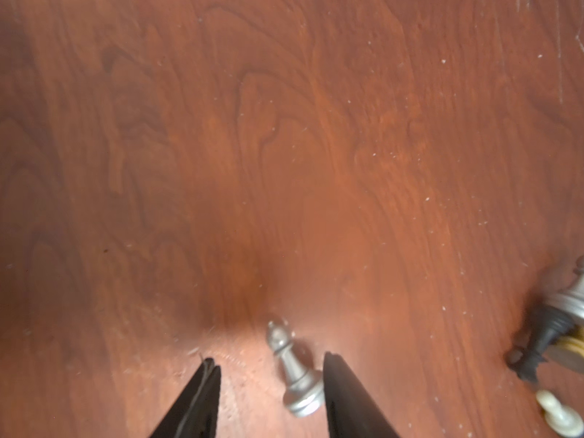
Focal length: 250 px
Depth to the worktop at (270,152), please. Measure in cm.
Around 14.6 centimetres.
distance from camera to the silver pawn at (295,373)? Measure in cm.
Close to 13.8 centimetres.
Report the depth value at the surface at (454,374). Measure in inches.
Its depth is about 6.2 inches.
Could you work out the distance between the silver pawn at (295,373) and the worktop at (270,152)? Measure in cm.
roughly 12.0 centimetres
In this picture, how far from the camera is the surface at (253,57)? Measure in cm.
Estimated at 14.7 centimetres.
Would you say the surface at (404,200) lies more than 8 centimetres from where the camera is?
Yes
